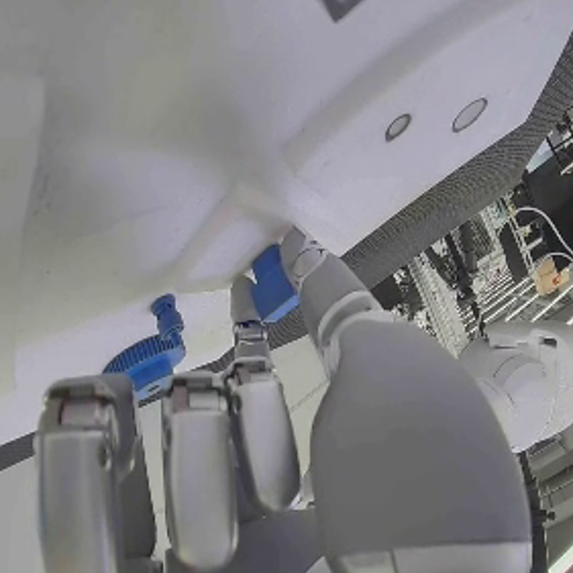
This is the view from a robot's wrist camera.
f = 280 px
Find the depth of the point at (253, 196). I need it in mm. Answer in a sentence.
I'd estimate 109 mm.

Work out how much farther the point at (107, 327) lies from the camera than the point at (182, 190) does. I need it in mm. Answer in a sentence.
My estimate is 35 mm.

What's the camera's distance to the point at (427, 88), in mm? Answer in a sentence.
The depth is 90 mm.

Depth-wise, which is further back, the point at (239, 190) or the point at (102, 217)? Answer in a sentence.
It's the point at (239, 190).

The point at (294, 174) is how far from the camera, in mm? Tell me briefly.
107 mm.

